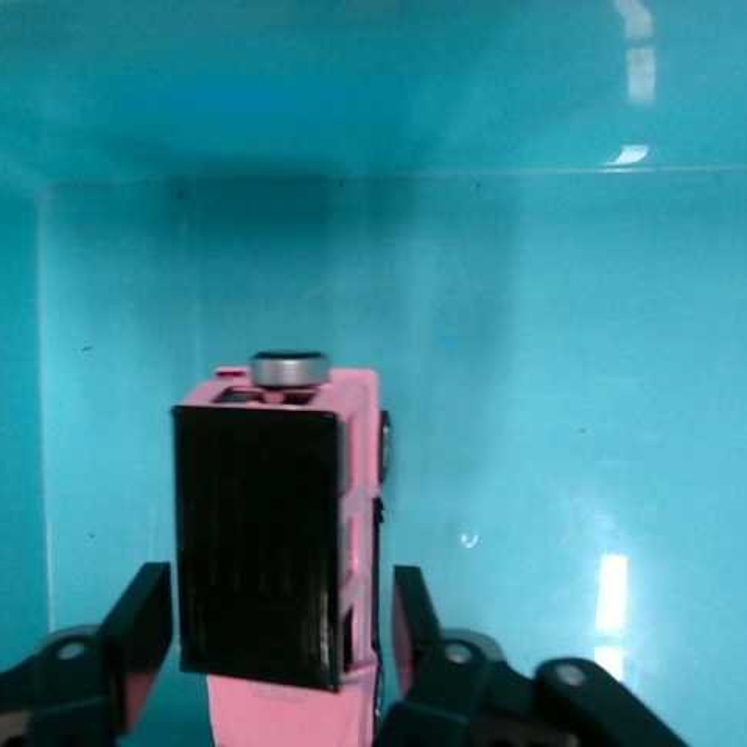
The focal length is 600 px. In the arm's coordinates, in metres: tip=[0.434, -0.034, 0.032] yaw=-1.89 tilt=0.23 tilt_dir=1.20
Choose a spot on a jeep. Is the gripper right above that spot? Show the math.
Jeep: at (274, 547)
Spot straight below the gripper: (284, 595)
Gap right in the picture ≈ 0.006 m
Gap up in the picture ≈ 0.024 m
Picture right, in the arm's axes = (cos(yaw), sin(yaw)) = (cos(-1.89), sin(-1.89)) = (-0.314, -0.949)
Picture up, in the arm's axes = (-sin(yaw), cos(yaw)) = (0.949, -0.314)
Move = gap right × picture right + gap up × picture up = 0.006 × (-0.314, -0.949) + 0.024 × (0.949, -0.314) = (0.021, -0.013) m
Target = tip + move = (0.434, -0.034) + (0.021, -0.013) = (0.455, -0.047) m
Length of the move = √(0.021² + (-0.013)²) = 0.025 m
Lined up (within 0.02 m)? 0.025 ≥ 0.02, so no
